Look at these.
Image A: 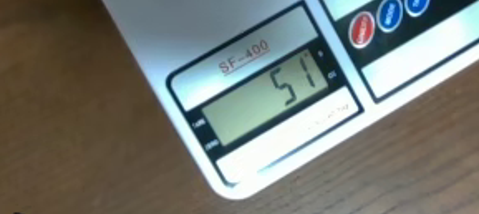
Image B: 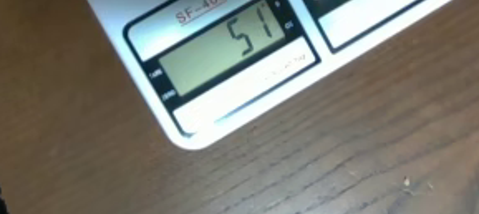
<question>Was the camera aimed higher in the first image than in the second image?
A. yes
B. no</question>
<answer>A</answer>
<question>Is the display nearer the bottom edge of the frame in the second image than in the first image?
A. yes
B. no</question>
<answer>B</answer>
